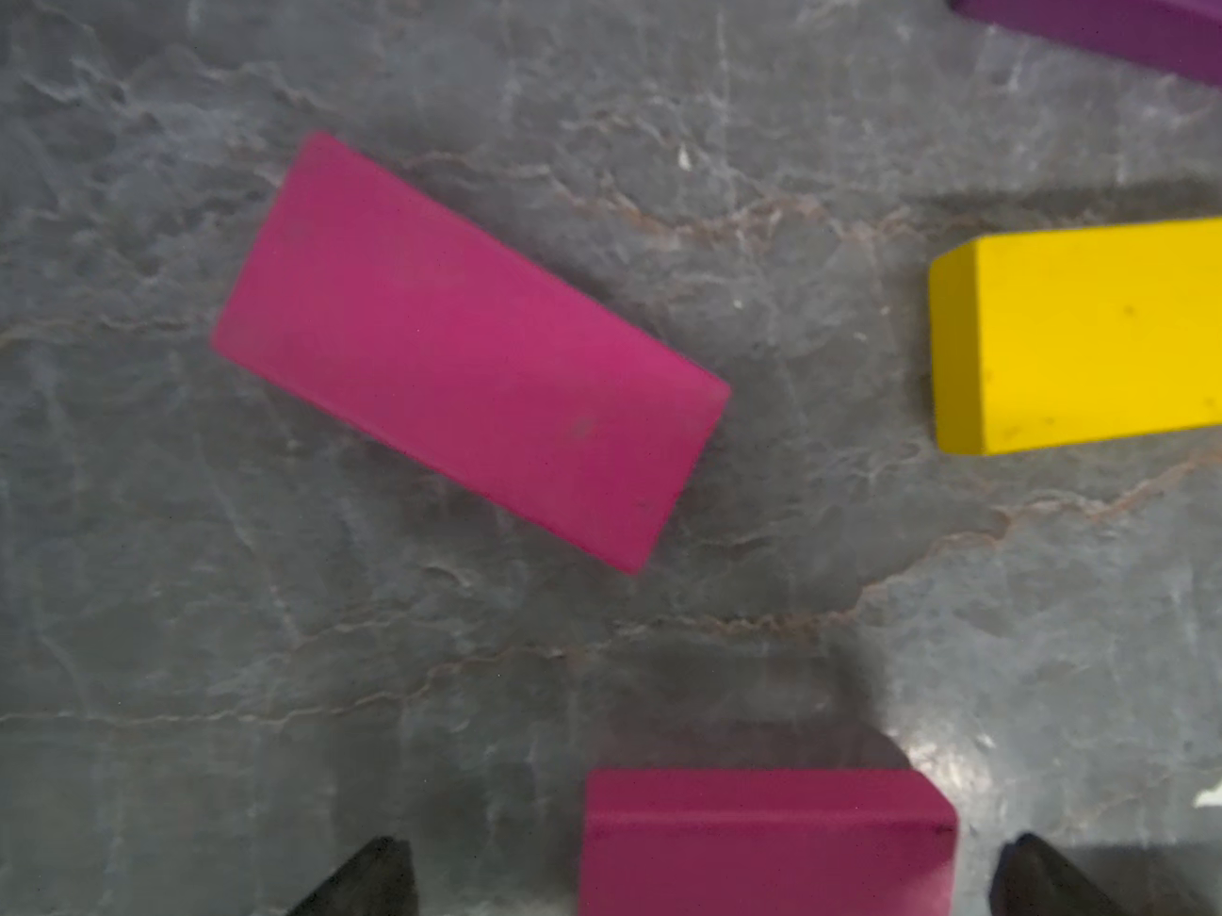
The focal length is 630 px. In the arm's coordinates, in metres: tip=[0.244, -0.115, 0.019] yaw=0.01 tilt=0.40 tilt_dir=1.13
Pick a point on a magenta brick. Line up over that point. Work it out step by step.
Magenta brick: pixel (765, 886)
Spot straight below the gripper: (698, 864)
Offset right in the picture ≈ 0.011 m
Offset up in the picture ≈ -0.005 m
Picture right, in the arm's axes = (cos(yaw), sin(yaw)) = (cos(0.01), sin(0.01)) = (1.000, 0.010)
Picture up, in the arm's axes = (-sin(yaw), cos(yaw)) = (-0.010, 1.000)
Move = offset right · picture right + offset up · picture up = 0.011 · (1.000, 0.010) + (-0.005) · (-0.010, 1.000) = (0.011, -0.005) m
Target = tip + move = (0.244, -0.115) + (0.011, -0.005) = (0.255, -0.120) m
Length of the move = √(0.011² + (-0.005)²) = 0.012 m
Lined up to begin with (within 0.02 m)? 0.012 < 0.02, so yes
